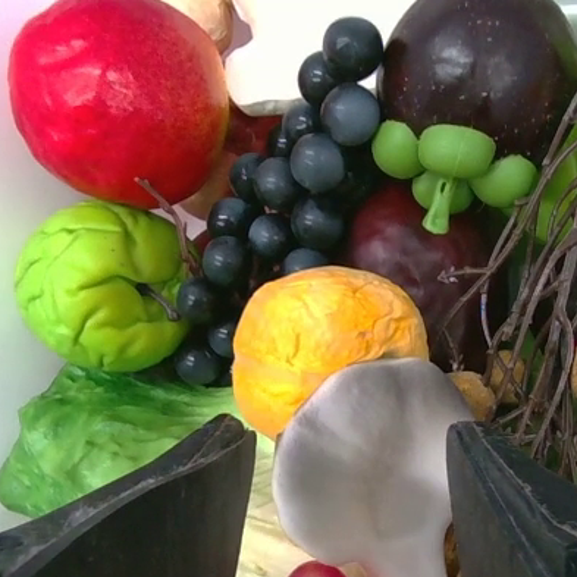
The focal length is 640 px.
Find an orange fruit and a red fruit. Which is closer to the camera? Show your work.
Orange fruit: at (328, 331), depth ≈ 17.1 cm
Red fruit: at (119, 96), depth ≈ 20.0 cm
Depths: 17.1 < 20.0
Answer: orange fruit
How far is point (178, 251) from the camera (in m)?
0.242
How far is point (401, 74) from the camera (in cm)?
18.6
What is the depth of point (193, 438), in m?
0.123
